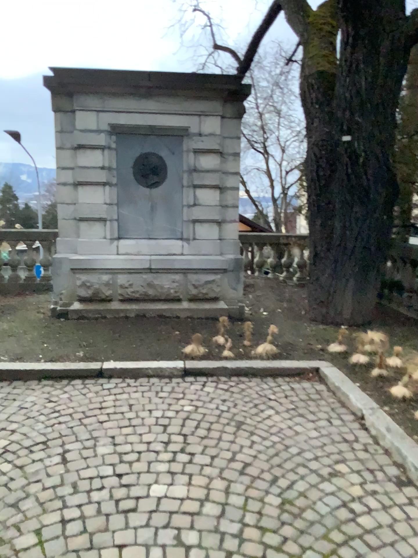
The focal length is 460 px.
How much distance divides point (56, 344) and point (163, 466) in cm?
220

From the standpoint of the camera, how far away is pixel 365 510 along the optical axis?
7.68ft

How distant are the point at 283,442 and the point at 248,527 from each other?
85 cm

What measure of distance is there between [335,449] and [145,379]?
1.69m

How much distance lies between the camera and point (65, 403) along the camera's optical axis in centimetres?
344

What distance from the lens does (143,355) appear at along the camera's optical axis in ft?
14.2

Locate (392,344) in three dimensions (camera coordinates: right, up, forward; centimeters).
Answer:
(167, -65, 418)

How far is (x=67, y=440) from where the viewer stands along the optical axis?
9.53 feet

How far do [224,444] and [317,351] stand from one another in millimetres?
1817

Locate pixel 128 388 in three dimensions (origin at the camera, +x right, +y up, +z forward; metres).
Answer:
(-0.65, -0.94, 3.75)

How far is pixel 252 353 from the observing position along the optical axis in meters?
4.42

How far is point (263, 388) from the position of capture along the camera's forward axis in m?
3.83

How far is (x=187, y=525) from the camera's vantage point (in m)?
2.18

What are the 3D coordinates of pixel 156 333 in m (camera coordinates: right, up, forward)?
(-0.53, -0.63, 4.79)

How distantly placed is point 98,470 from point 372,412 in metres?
1.86

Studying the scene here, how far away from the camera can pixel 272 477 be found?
2586 mm

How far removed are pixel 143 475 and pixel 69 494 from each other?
40 centimetres

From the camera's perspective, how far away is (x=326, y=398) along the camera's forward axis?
3658mm
